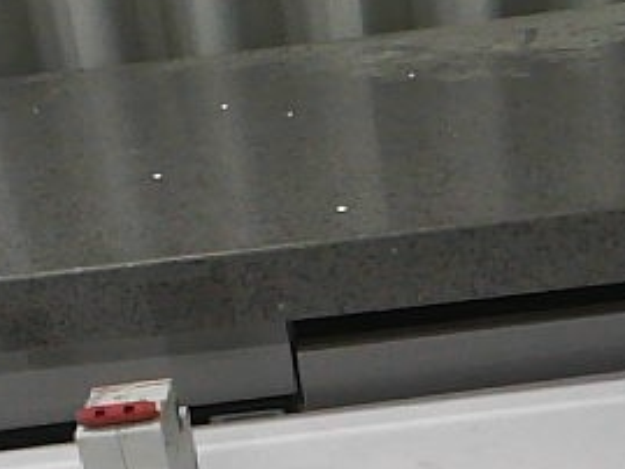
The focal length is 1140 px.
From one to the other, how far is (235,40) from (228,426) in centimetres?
61.3

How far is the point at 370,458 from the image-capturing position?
541 millimetres

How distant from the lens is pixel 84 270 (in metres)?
0.558

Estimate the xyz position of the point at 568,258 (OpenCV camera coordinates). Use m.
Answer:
(0.125, 0.012, 0.554)

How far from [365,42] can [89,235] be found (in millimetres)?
531

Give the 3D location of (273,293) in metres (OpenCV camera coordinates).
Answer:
(-0.019, 0.029, 0.563)

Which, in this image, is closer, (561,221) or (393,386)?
(561,221)

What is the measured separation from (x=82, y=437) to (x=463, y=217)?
0.702ft

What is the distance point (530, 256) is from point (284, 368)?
0.469 ft

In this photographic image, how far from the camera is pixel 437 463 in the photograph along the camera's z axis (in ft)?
1.731

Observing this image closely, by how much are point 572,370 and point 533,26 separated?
1.733 feet

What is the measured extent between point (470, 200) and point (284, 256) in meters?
0.102

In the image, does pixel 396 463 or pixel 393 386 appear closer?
pixel 396 463

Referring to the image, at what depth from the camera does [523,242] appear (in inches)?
21.72

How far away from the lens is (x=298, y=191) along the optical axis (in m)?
0.642

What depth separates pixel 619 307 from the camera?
0.586 metres

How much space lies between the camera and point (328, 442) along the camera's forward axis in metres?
0.561

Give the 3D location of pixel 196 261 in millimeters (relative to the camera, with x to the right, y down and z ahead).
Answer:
(-56, 13, 557)

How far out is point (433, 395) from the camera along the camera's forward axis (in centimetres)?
59.8

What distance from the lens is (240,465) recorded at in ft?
1.808
